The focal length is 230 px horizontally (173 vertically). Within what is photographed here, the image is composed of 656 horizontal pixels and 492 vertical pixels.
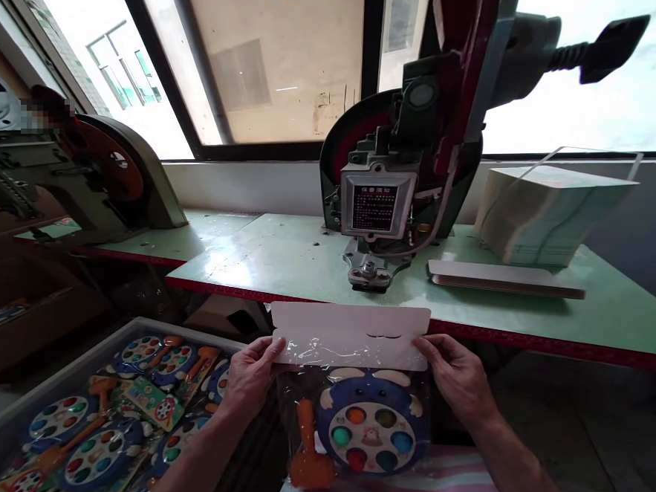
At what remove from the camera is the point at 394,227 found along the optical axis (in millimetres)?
352

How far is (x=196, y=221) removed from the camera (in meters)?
1.060

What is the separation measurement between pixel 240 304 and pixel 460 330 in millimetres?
933

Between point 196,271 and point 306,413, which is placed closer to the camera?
point 306,413

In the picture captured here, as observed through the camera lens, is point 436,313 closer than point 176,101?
Yes

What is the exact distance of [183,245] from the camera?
2.868 ft

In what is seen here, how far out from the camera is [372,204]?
33.4 cm

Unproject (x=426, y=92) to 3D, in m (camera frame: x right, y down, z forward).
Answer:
(0.104, -0.217, 0.258)

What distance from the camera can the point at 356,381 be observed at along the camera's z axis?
33.9cm

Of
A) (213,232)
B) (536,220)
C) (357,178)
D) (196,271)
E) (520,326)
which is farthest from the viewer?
(213,232)

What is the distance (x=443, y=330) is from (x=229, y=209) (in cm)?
111.6

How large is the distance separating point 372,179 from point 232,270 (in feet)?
1.475

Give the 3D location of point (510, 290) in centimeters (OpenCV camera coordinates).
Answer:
(33.7, 10.9, 43.9)

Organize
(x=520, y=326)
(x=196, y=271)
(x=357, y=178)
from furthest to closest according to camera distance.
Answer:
(x=196, y=271), (x=520, y=326), (x=357, y=178)

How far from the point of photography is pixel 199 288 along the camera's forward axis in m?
0.553

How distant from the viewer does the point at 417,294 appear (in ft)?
1.579

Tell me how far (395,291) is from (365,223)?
0.775ft

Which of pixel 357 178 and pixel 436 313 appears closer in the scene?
pixel 357 178

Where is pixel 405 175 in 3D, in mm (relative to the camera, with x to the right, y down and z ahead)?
(98, -120, 305)

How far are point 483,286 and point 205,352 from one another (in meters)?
0.859

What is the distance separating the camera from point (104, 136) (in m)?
0.775

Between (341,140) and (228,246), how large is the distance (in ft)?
1.670

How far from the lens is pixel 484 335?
0.406m
